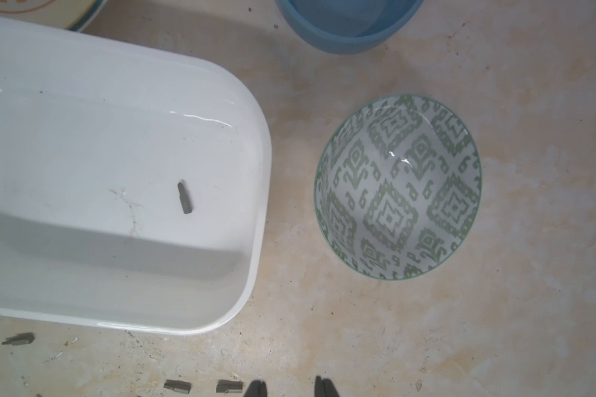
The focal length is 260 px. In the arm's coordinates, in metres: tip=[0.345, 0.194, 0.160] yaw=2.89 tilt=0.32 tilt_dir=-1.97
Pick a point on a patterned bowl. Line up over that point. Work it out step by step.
Patterned bowl: at (398, 185)
Going straight down, the gripper lands at: (290, 268)
Error right in the picture ~ 0.094 m
Error up in the picture ~ 0.073 m
Picture right, in the arm's axes = (cos(yaw), sin(yaw)) = (cos(2.89), sin(2.89)) = (-0.969, 0.249)
Picture up, in the arm's axes = (-sin(yaw), cos(yaw)) = (-0.249, -0.969)
Move = error right * picture right + error up * picture up = 0.094 * (-0.969, 0.249) + 0.073 * (-0.249, -0.969) = (-0.109, -0.047) m
Goal = tip + move = (0.345, 0.194) + (-0.109, -0.047) = (0.236, 0.147) m
Distance to move = sqrt((-0.109)**2 + (-0.047)**2) = 0.119 m
Lined up already (within 0.02 m)? 0.119 >= 0.02, so no
